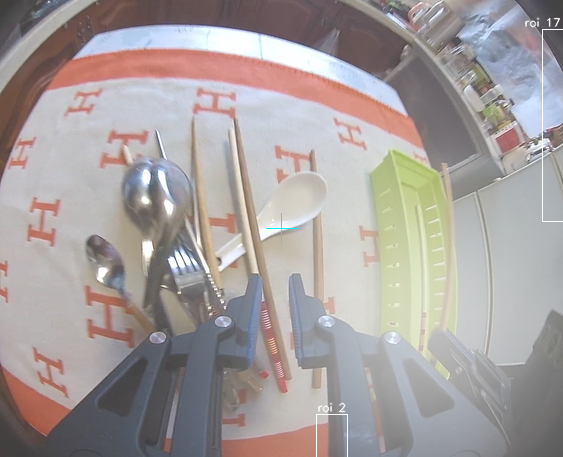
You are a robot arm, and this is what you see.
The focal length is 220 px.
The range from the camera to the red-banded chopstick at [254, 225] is 17.4cm.
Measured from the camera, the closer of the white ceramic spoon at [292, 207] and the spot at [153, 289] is the spot at [153, 289].
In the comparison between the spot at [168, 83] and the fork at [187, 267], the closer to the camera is the fork at [187, 267].
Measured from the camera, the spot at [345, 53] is 70.0cm away.
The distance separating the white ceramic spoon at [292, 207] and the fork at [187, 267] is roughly 9.9cm.
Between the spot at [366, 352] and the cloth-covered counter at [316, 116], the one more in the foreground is the spot at [366, 352].
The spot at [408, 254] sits 17.4cm from the camera.
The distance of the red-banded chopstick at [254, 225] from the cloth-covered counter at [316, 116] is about 17.0cm.
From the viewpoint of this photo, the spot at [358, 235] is 21.8cm away.
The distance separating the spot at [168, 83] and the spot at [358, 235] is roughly 27.6cm.
